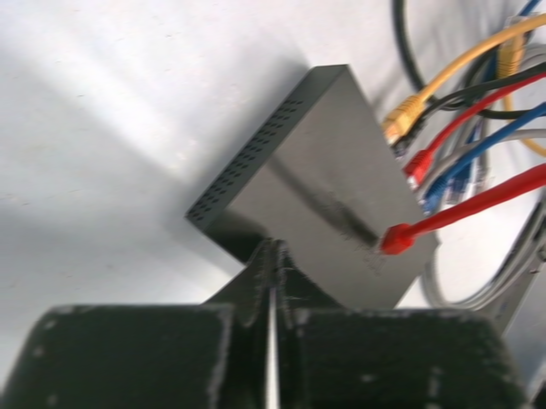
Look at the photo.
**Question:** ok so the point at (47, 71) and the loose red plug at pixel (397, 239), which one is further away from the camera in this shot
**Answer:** The loose red plug at pixel (397, 239) is further.

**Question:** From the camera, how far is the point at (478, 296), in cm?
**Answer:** 35.5 centimeters.

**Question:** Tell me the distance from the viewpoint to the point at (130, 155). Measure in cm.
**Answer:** Depth: 12.5 centimeters.

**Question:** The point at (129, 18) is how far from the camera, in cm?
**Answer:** Around 11.5 centimeters.

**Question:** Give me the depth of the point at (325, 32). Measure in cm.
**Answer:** 16.8 centimeters or so.

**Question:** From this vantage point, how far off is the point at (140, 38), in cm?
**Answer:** It's roughly 11.8 centimeters from the lens.

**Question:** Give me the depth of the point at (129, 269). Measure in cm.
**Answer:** Looks like 13.4 centimeters.

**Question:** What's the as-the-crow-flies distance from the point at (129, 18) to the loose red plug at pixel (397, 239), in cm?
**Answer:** Just about 14.0 centimeters.

